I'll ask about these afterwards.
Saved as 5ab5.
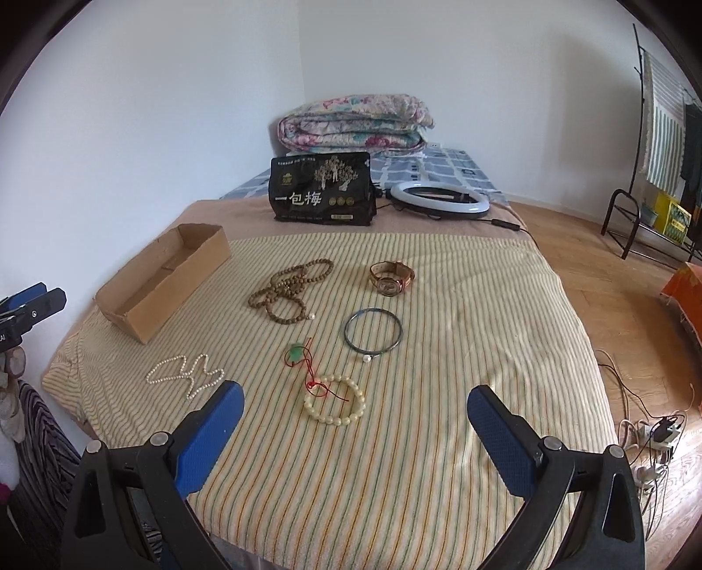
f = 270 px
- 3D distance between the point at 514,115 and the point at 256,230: 168.9 centimeters.
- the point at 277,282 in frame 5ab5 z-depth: 41.0 centimeters.
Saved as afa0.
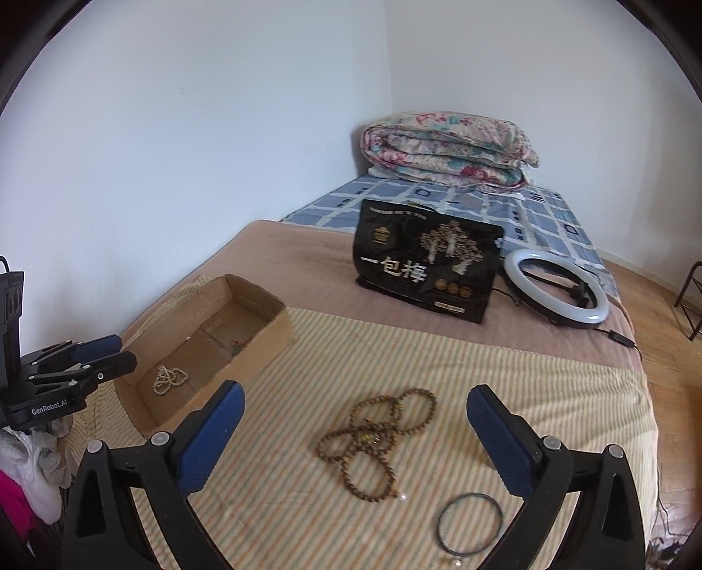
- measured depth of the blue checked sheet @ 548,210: 84.3 centimeters.
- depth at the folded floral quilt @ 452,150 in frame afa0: 90.0 centimeters.
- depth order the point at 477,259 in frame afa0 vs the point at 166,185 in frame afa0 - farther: The point at 166,185 in frame afa0.
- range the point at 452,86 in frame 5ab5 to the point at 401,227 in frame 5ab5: 139.5 centimeters.
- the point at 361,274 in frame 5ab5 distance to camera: 40.8 centimeters.
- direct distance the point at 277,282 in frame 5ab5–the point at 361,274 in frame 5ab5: 13.1 centimeters.
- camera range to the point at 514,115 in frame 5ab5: 113.9 centimeters.
